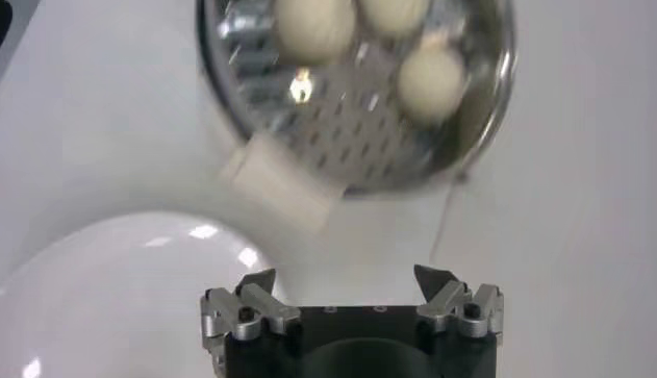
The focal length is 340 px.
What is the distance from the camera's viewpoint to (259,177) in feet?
0.849

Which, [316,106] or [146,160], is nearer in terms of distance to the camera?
[316,106]

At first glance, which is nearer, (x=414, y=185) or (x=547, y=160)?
(x=414, y=185)

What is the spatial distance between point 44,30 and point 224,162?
22.9 centimetres

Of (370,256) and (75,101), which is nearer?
(75,101)

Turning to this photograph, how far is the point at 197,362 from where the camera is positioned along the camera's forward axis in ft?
1.355

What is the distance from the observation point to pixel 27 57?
14.24 inches

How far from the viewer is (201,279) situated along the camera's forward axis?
416 mm

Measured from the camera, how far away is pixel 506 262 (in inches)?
24.10

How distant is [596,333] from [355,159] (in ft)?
2.276

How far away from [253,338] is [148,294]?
1.026 ft

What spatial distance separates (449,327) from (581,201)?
687mm

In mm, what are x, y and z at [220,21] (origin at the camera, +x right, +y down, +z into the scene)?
(-92, -143, 294)

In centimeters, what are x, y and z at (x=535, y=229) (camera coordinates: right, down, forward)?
(39.0, 7.6, 63.6)

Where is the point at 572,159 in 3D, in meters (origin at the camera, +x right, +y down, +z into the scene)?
(0.478, -0.057, 0.665)

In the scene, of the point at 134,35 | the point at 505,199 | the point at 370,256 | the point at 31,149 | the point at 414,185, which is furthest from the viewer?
the point at 505,199

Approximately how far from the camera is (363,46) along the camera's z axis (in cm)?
35.6

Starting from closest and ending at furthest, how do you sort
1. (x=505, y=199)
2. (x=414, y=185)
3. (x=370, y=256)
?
(x=414, y=185) → (x=370, y=256) → (x=505, y=199)

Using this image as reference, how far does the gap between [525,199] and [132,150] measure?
2.095ft

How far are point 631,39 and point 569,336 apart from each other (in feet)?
2.071

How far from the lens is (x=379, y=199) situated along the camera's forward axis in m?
0.529

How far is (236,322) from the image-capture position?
14.4 centimetres

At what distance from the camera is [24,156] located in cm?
35.7
